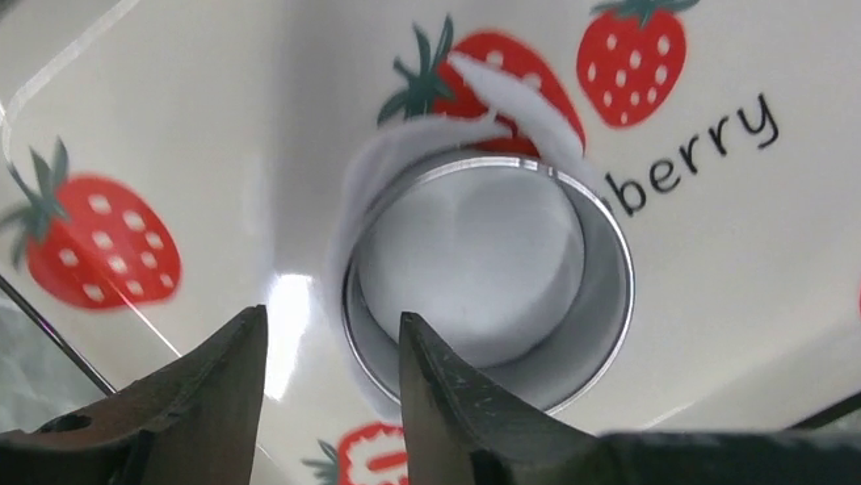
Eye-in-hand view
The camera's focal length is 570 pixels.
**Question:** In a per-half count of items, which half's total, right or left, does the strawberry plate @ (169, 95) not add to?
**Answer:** Right

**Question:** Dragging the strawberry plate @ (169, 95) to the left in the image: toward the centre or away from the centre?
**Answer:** Away from the centre

